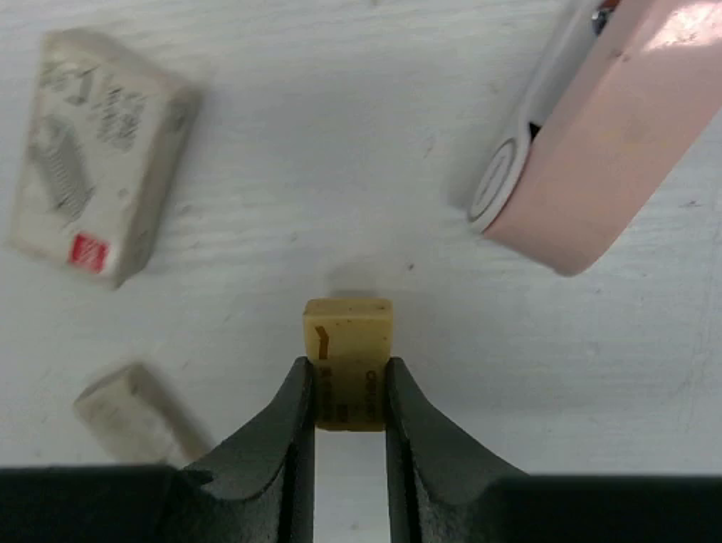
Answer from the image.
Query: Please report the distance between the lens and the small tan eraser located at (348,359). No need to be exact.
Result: 14 centimeters.
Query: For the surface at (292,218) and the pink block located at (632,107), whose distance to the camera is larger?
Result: The surface at (292,218).
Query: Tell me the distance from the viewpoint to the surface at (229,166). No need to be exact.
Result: 14 centimeters.
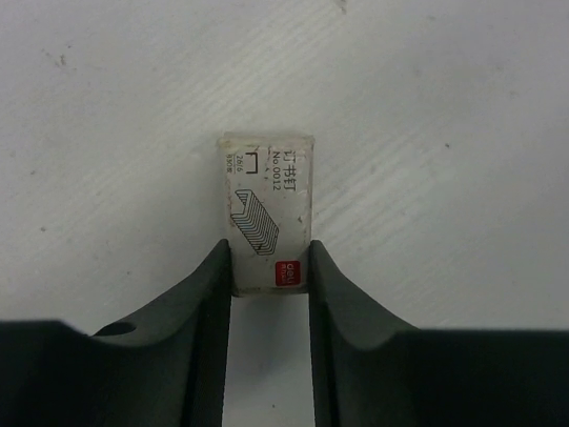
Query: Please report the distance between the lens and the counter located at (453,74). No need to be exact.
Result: 16 centimeters.
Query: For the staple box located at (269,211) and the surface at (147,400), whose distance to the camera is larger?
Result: The staple box located at (269,211).
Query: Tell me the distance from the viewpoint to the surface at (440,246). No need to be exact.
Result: 17 centimeters.
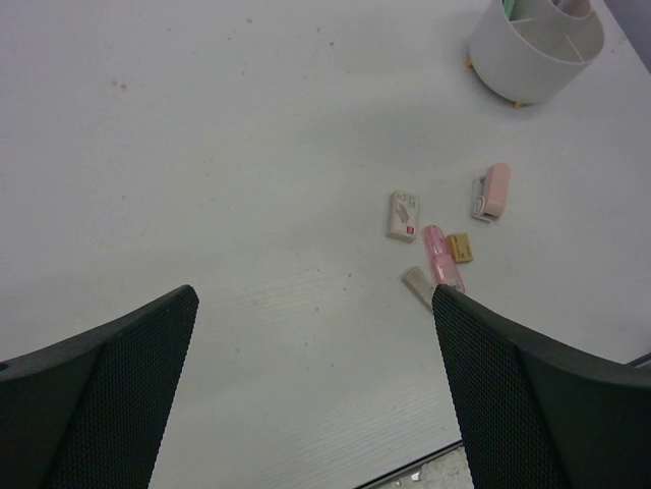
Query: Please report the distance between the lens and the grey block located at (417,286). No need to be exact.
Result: 42 centimeters.
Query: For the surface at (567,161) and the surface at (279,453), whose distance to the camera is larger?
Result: The surface at (567,161).
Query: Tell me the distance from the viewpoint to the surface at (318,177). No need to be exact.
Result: 45 centimeters.
